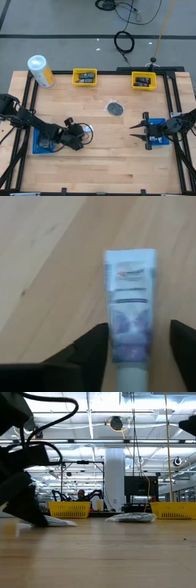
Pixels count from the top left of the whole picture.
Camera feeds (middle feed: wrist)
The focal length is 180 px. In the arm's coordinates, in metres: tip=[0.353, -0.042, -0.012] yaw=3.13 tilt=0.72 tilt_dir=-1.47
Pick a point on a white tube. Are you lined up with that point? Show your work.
White tube: pixel (129, 299)
Where the gripper would land, going straight down: (138, 326)
Error right in the picture ≈ -0.004 m
Error up in the picture ≈ 0.011 m
Picture right, in the arm's axes = (cos(yaw), sin(yaw)) = (cos(3.13), sin(3.13)) = (-1.000, 0.012)
Picture up, in the arm's axes = (-sin(yaw), cos(yaw)) = (-0.012, -1.000)
Move = error right · picture right + error up · picture up = -0.004 · (-1.000, 0.012) + 0.011 · (-0.012, -1.000) = (0.004, -0.011) m
Goal = tip + move = (0.353, -0.042) + (0.004, -0.011) = (0.357, -0.053) m
Distance to move = √(0.004² + (-0.011)²) = 0.012 m
Lined up (within 0.02 m)? 0.012 < 0.02, so yes
